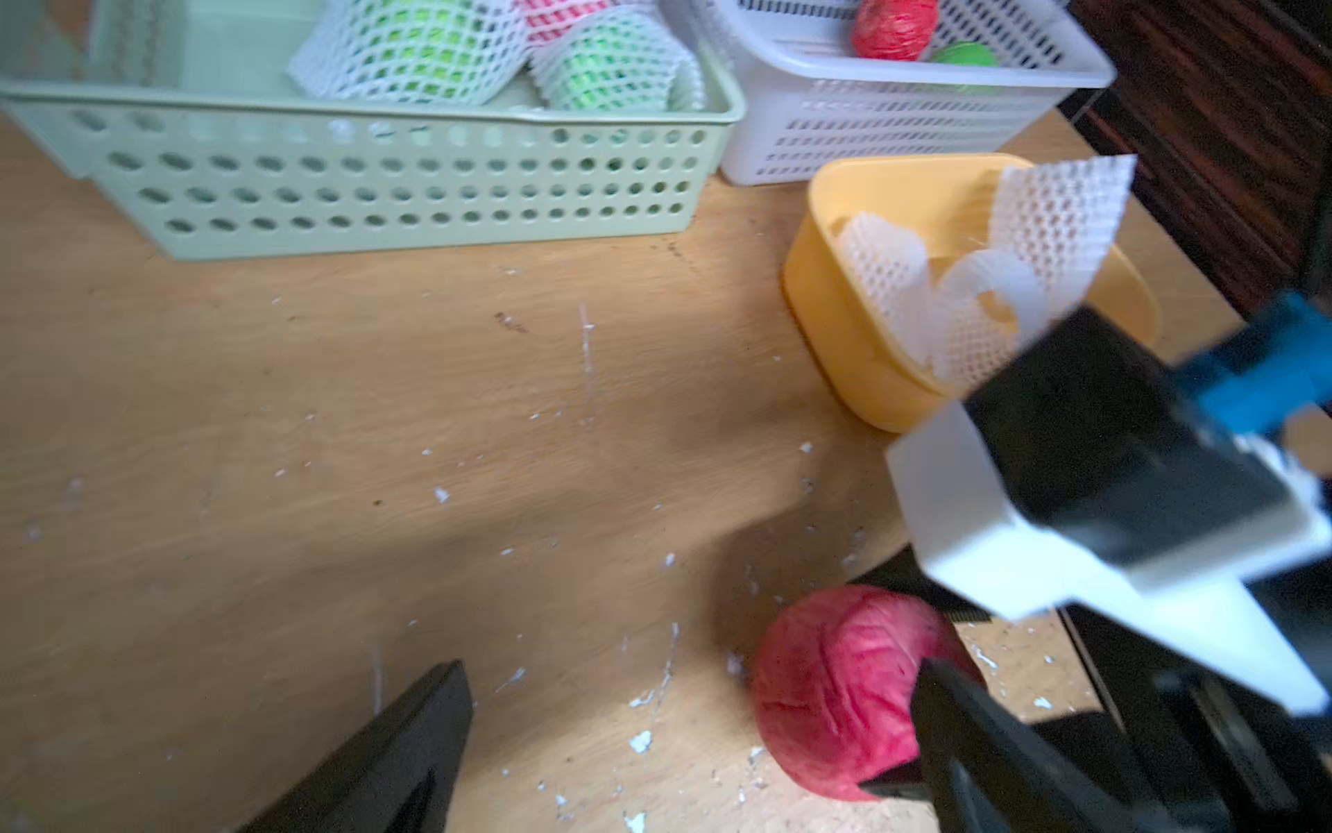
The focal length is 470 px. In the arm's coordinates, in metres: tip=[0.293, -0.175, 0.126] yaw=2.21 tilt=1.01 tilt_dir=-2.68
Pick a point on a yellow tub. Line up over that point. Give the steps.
Yellow tub: at (932, 195)
Where the gripper would land: (604, 695)
Offset right in the image ~ 0.208 m
Offset up in the image ~ 0.303 m
Image right, in the arm's axes = (cos(yaw), sin(yaw)) = (cos(2.21), sin(2.21)) = (-0.597, 0.803)
Image up, in the arm's axes = (-sin(yaw), cos(yaw)) = (-0.803, -0.597)
Move = offset right * image right + offset up * image up = 0.208 * (-0.597, 0.803) + 0.303 * (-0.803, -0.597) = (-0.367, -0.014) m
New position = tip + move = (0.293, -0.175) + (-0.367, -0.014) = (-0.074, -0.189) m
Distance to move = sqrt((-0.367)**2 + (-0.014)**2) = 0.367 m
Lined up before the move (within 0.02 m)? 0.367 >= 0.02, so no
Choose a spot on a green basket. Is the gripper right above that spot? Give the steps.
Green basket: at (243, 169)
Where the gripper would land: (604, 695)
Offset right in the image ~ -0.169 m
Offset up in the image ~ 0.173 m
Image right, in the arm's axes = (cos(yaw), sin(yaw)) = (cos(2.21), sin(2.21)) = (-0.597, 0.803)
Image up, in the arm's axes = (-sin(yaw), cos(yaw)) = (-0.803, -0.597)
Move = offset right * image right + offset up * image up = -0.169 * (-0.597, 0.803) + 0.173 * (-0.803, -0.597) = (-0.038, -0.239) m
New position = tip + move = (0.293, -0.175) + (-0.038, -0.239) = (0.255, -0.414) m
Distance to move = sqrt((-0.038)**2 + (-0.239)**2) = 0.242 m
Lined up (within 0.02 m)? 0.242 >= 0.02, so no
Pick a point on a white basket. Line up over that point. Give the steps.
White basket: at (834, 105)
Where the gripper would land: (604, 695)
Offset right in the image ~ 0.102 m
Offset up in the image ~ 0.292 m
Image right, in the arm's axes = (cos(yaw), sin(yaw)) = (cos(2.21), sin(2.21)) = (-0.597, 0.803)
Image up, in the arm's axes = (-sin(yaw), cos(yaw)) = (-0.803, -0.597)
Move = offset right * image right + offset up * image up = 0.102 * (-0.597, 0.803) + 0.292 * (-0.803, -0.597) = (-0.295, -0.092) m
New position = tip + move = (0.293, -0.175) + (-0.295, -0.092) = (-0.002, -0.267) m
Distance to move = sqrt((-0.295)**2 + (-0.092)**2) = 0.309 m
Lined up before the move (within 0.02 m)? 0.309 >= 0.02, so no
